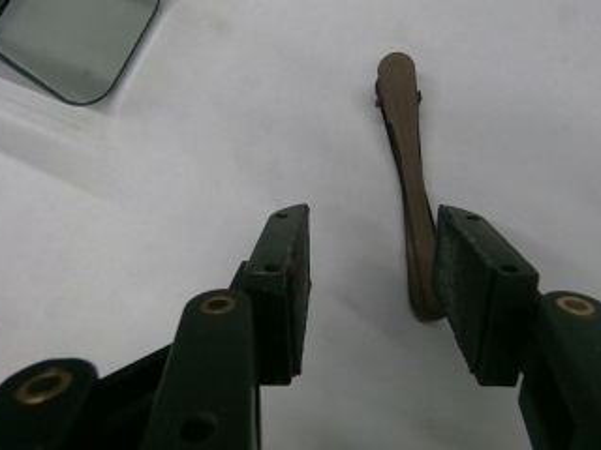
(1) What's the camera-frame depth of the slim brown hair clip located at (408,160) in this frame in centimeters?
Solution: 12.7 centimetres from the camera.
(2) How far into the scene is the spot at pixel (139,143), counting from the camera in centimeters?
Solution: That's 14.6 centimetres.
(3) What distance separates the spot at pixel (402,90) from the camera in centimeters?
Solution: It's roughly 12.6 centimetres from the lens.
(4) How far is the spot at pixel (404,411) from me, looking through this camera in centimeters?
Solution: The depth is 11.6 centimetres.
